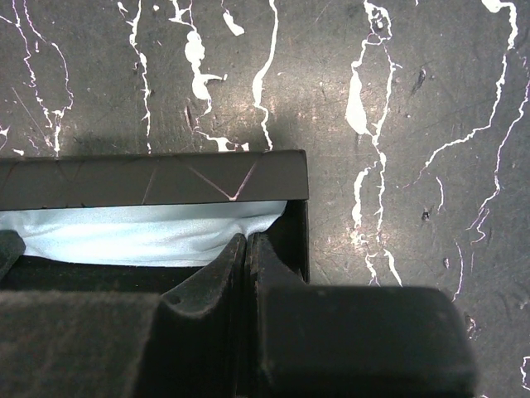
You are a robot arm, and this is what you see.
the light blue cloth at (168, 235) distance (gripper tips) = 36 mm
